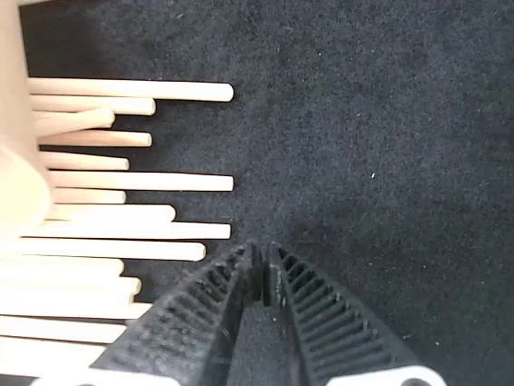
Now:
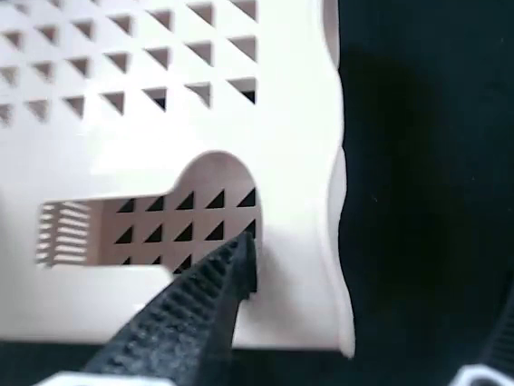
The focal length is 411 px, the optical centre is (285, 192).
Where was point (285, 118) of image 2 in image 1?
out of view
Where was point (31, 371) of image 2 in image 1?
out of view
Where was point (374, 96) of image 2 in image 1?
out of view
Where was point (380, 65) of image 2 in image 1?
out of view
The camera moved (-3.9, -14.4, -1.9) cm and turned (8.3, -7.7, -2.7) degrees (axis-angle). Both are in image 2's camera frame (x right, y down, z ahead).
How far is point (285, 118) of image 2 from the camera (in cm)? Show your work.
Same point in image 1: out of view, so can't triangulate
Estimated depth ~ 13.6 cm
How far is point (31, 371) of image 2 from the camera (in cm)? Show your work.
Same point in image 1: out of view, so can't triangulate
Estimated depth ~ 20.4 cm
